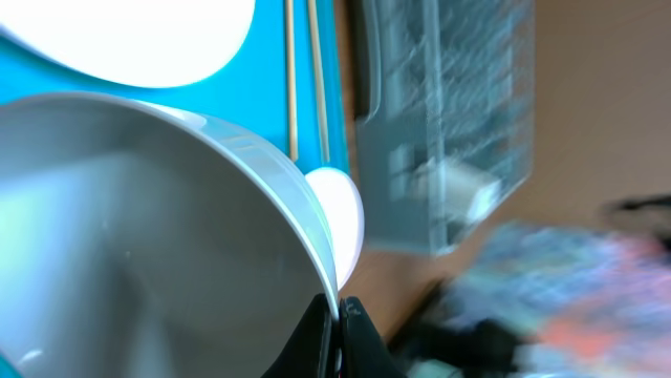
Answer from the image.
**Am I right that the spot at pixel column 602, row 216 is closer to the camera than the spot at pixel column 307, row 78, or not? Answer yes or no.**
no

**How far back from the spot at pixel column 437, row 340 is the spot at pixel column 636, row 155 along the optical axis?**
22.6 cm

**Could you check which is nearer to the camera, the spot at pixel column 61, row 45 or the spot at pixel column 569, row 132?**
the spot at pixel column 61, row 45

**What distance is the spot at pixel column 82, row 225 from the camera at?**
12.8 cm

